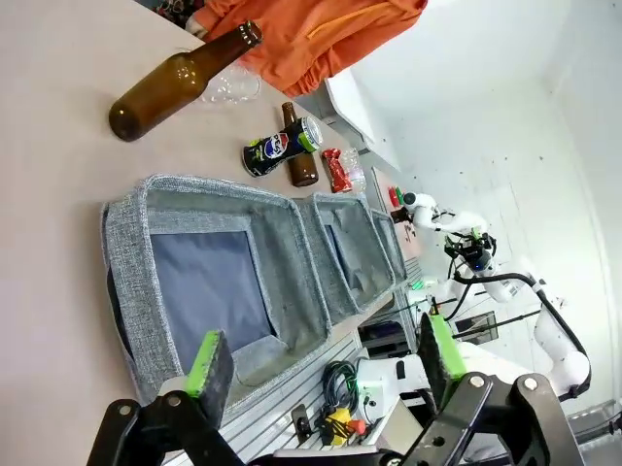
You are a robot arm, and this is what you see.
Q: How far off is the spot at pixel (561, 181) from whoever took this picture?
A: Approximately 289 centimetres.
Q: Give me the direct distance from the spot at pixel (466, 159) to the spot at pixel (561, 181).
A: Approximately 105 centimetres.
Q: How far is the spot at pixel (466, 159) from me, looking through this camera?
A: Approximately 336 centimetres.
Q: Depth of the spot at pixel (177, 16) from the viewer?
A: Approximately 125 centimetres.
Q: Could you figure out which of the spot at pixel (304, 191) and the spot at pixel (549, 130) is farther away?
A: The spot at pixel (549, 130).
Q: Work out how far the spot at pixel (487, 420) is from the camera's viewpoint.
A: Approximately 9 centimetres.
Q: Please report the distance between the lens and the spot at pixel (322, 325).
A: Approximately 50 centimetres.
